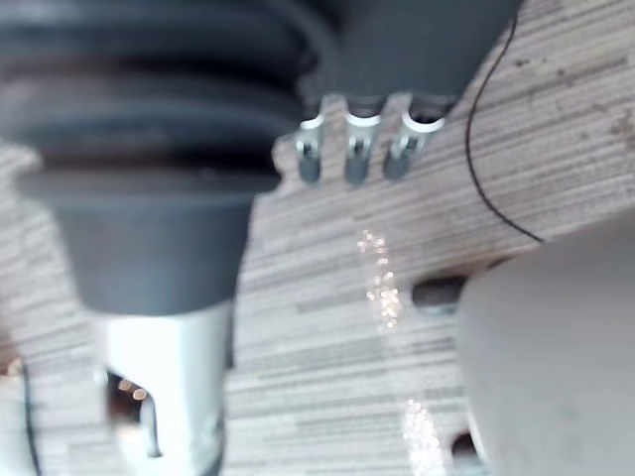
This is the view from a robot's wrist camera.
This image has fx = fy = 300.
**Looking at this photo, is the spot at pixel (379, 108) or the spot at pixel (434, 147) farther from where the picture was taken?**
the spot at pixel (434, 147)

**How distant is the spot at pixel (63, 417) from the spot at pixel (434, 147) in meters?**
approximately 1.245 metres

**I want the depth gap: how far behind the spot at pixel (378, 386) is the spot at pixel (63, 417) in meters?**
approximately 0.314 metres

